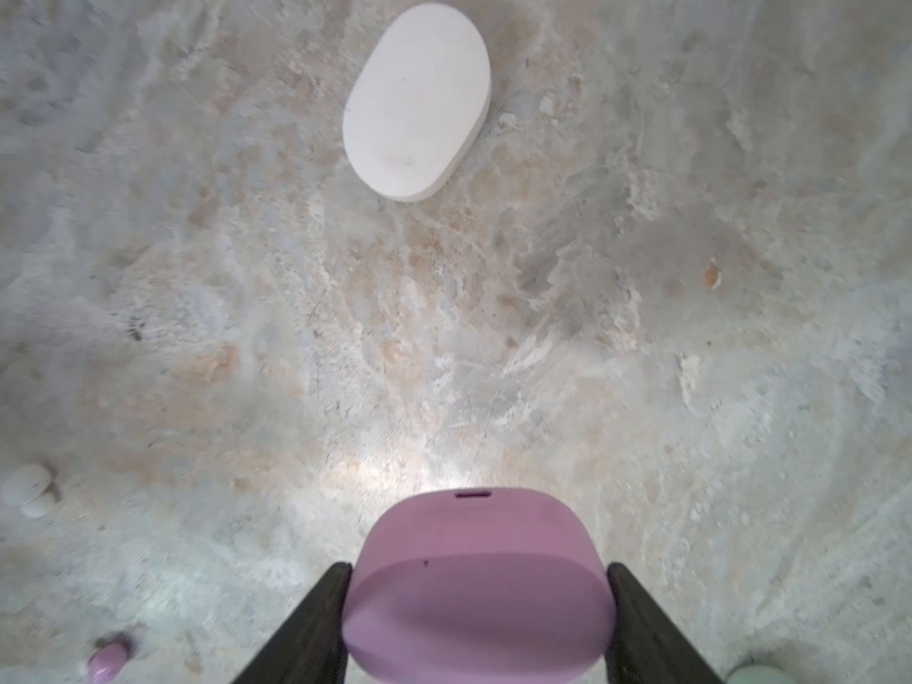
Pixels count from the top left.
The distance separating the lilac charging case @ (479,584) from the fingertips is 2.2 cm.
